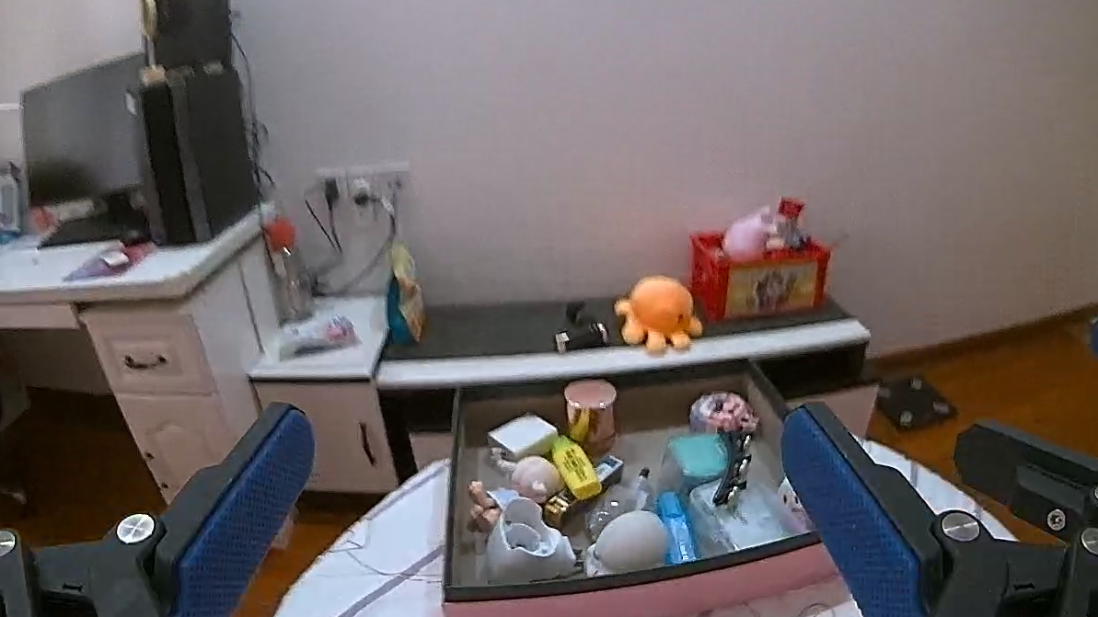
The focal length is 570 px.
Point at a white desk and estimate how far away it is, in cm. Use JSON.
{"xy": [79, 292], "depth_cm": 86.9}
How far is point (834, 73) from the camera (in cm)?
138.9
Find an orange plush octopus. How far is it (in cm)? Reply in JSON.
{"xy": [655, 310], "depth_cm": 124.0}
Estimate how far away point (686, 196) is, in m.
1.469
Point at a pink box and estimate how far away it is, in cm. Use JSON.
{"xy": [630, 595], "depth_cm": 29.1}
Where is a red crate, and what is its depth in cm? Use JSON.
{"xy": [759, 273], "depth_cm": 131.5}
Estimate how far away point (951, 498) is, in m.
0.348
